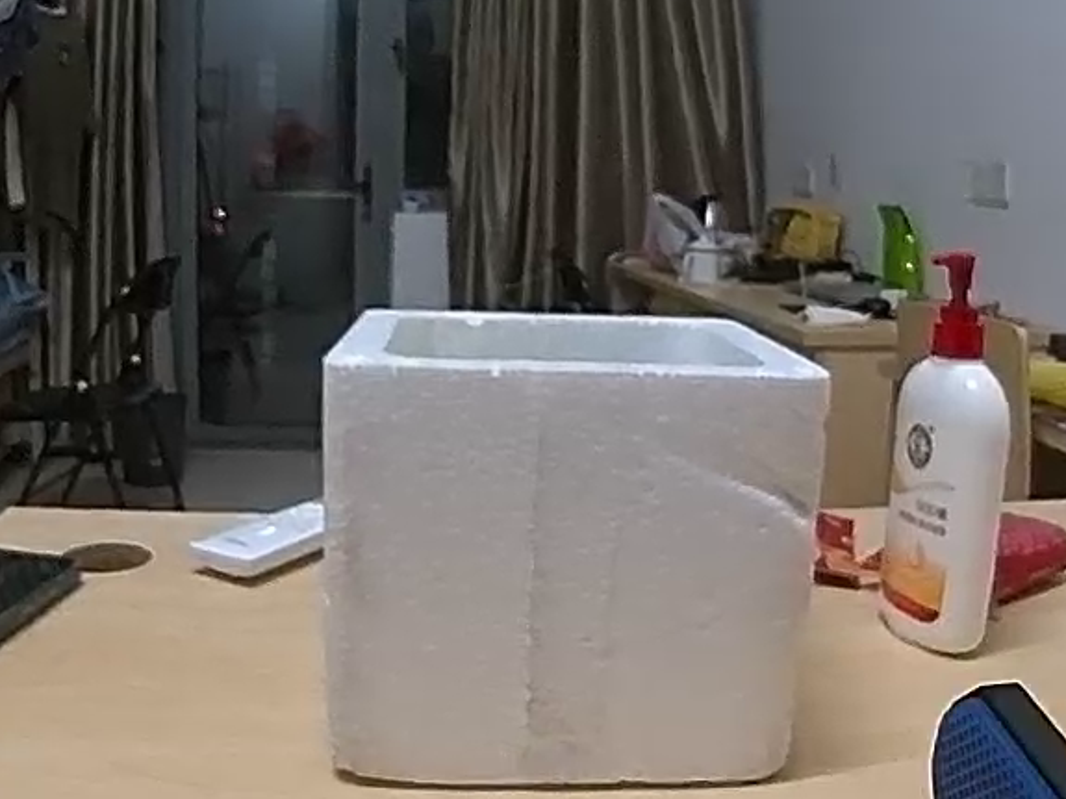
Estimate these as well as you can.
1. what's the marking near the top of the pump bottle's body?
It's a dark round logo.
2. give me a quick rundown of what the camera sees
An open white foam box stands in the middle of a light wooden table, with a white pump bottle to its right and a flat white object behind it on the left. Part of something blue and black pokes in at the bottom right corner. Behind the table is a room with curtains, a glass door, a dark chair and a cluttered desk.
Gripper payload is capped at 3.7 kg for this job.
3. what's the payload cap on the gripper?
3.7 kg
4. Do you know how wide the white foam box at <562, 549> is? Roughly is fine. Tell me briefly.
Around 0.17 meters across.
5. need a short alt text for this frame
Items on a wooden tabletop in a room with long curtains and a glass door behind.
